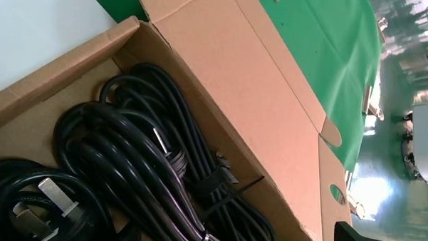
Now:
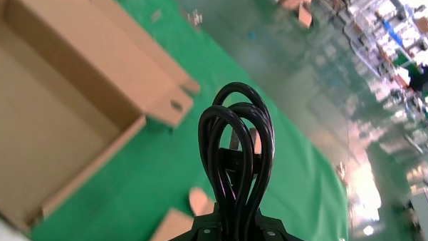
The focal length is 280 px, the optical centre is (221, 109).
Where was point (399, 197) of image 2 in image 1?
[401, 109]
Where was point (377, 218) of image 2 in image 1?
[373, 123]
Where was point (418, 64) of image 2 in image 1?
out of view
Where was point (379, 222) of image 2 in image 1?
[375, 127]
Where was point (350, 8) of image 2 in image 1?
out of view
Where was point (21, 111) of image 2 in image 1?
out of view
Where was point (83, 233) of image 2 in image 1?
out of view
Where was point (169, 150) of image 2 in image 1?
out of view
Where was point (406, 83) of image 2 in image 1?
out of view
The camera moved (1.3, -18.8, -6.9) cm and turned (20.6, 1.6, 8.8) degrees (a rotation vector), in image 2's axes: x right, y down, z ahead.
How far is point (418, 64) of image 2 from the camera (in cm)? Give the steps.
Same point in image 1: out of view, so can't triangulate
Depth: about 568.3 cm
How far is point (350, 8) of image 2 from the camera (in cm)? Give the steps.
Same point in image 1: out of view, so can't triangulate
Depth: about 636.4 cm
